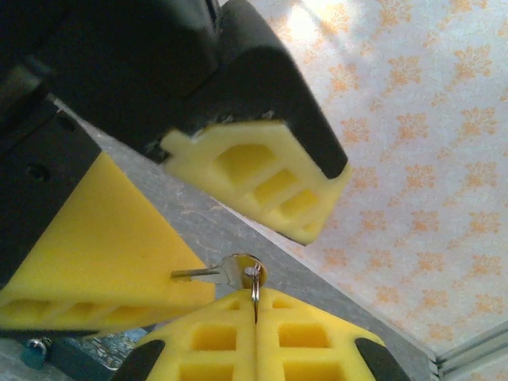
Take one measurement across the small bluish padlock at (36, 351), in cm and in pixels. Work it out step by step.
True span: about 2.5 cm
Edge pixels: (25, 346), (47, 356)
Span in the image = sqrt((47 - 25)^2 + (356 - 346)^2) = 24 px
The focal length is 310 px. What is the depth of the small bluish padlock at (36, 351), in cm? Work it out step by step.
Depth = focal length * true span / span in the image = 310 * 2.5 / 24 = 32.3 cm
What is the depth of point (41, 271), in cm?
6.8
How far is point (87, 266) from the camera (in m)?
0.078
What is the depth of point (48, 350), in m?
0.320
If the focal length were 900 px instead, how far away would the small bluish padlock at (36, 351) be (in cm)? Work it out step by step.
Depth = focal length * true span / span in the image = 900 * 2.5 / 24 = 93.8 cm
